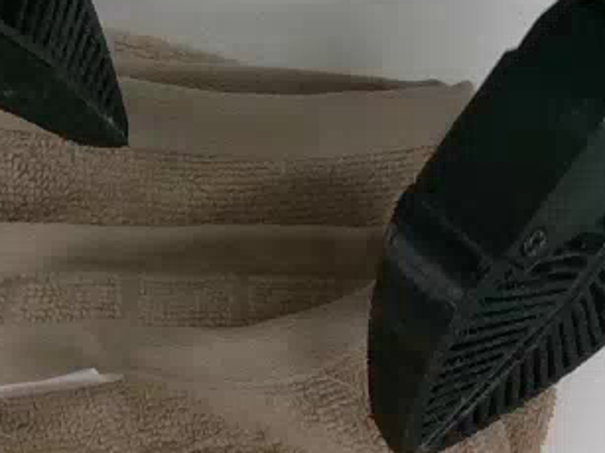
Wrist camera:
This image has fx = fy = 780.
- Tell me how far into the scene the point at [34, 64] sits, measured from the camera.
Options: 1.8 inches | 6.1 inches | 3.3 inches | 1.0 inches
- 6.1 inches
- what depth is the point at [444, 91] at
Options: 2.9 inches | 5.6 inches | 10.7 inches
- 10.7 inches
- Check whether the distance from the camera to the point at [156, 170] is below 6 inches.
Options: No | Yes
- No
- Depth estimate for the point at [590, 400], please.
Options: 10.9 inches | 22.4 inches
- 10.9 inches
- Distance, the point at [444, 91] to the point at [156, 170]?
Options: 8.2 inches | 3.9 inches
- 3.9 inches
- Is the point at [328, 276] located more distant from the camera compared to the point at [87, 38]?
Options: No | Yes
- Yes
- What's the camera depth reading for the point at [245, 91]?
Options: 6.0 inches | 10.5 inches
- 10.5 inches
